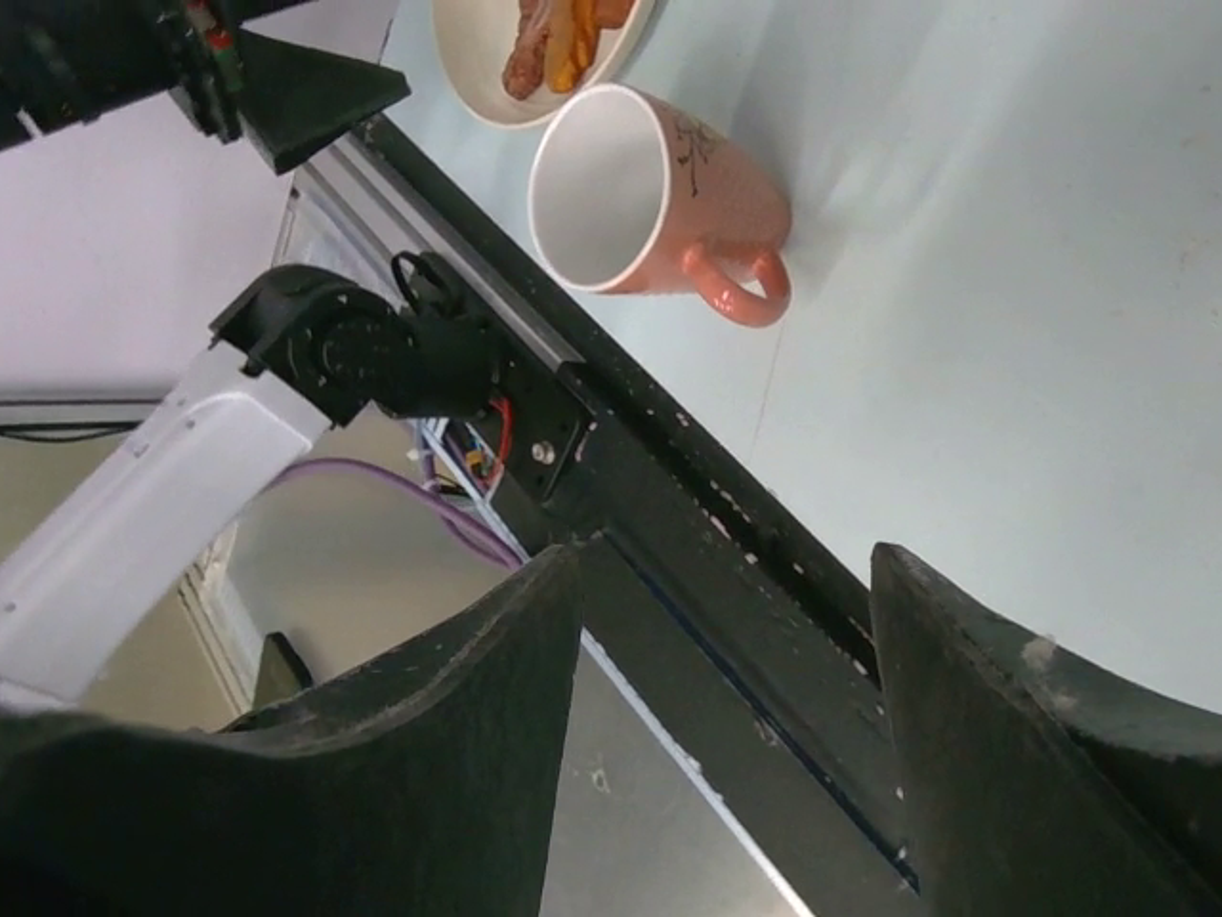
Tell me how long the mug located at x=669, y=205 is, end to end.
11.7 centimetres
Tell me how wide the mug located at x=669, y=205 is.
6.8 centimetres
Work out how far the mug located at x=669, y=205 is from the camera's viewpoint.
30.7 centimetres
